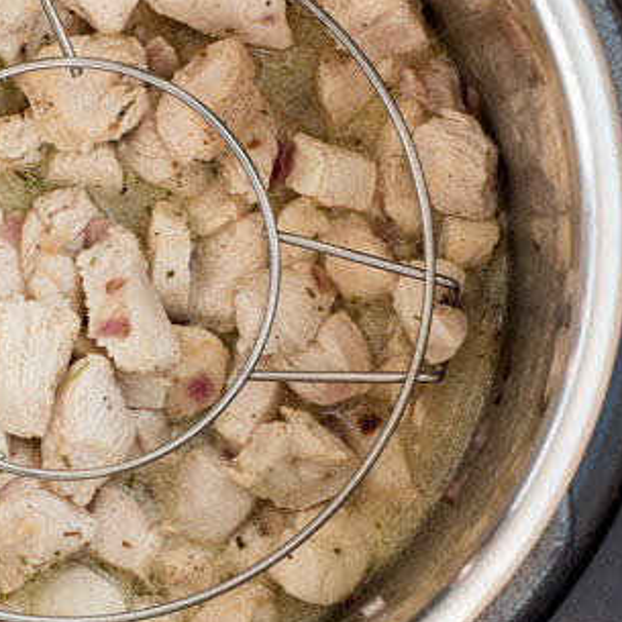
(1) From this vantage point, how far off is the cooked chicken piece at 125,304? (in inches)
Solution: I'd estimate 23.5 inches.
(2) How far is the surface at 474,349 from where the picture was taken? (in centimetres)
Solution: It's roughly 59.8 centimetres from the lens.
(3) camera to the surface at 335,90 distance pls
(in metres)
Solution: The depth is 0.604 metres.
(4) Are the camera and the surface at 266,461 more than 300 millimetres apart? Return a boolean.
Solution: True
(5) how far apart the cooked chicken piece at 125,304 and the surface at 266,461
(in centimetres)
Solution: Roughly 5.5 centimetres.
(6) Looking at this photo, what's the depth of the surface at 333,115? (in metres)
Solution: I'd estimate 0.609 metres.
